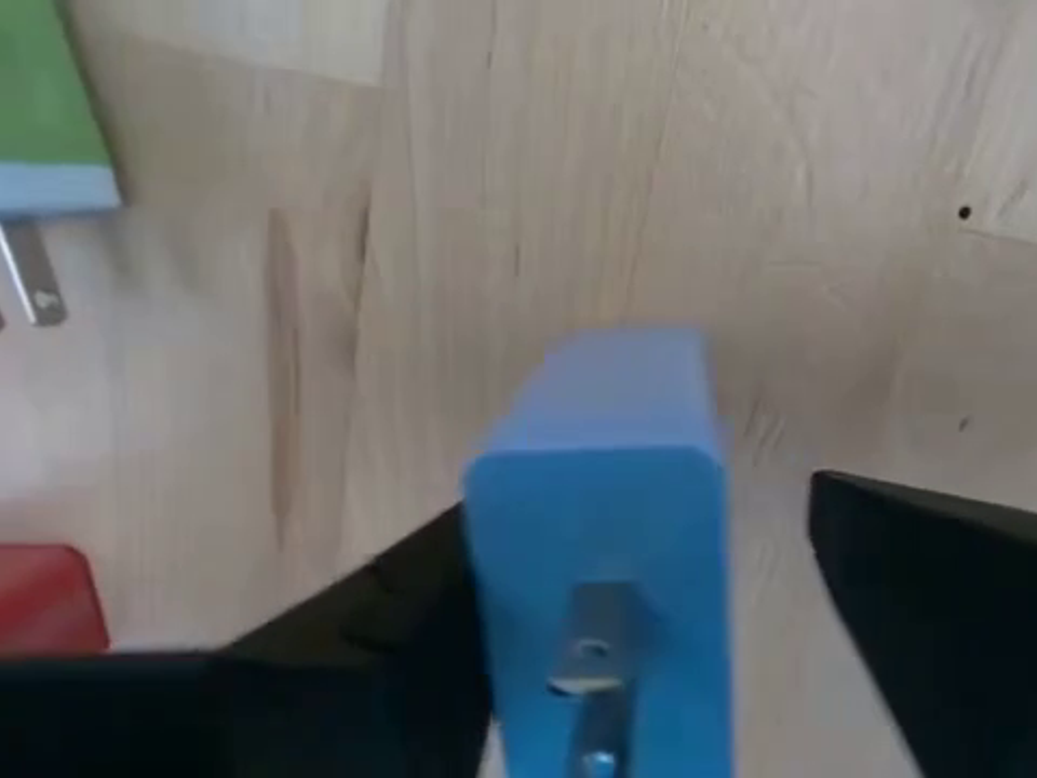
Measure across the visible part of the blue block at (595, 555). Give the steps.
Actual size ≈ 2.5 cm
Opposite edges: (471, 559), (726, 552)
Size in pixels = √((726 − 471)² + (559 − 552)²) = 255 px
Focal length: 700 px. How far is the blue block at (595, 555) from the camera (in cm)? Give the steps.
Distance from the camera = focal length × actual size / size in pixels = 700 × 2.5 / 255 = 6.9 cm
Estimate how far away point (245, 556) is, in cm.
14.3
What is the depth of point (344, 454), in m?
0.134
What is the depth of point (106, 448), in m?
0.139
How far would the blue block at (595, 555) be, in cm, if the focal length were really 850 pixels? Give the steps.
Distance from the camera = focal length × actual size / size in pixels = 850 × 2.5 / 255 = 8.3 cm
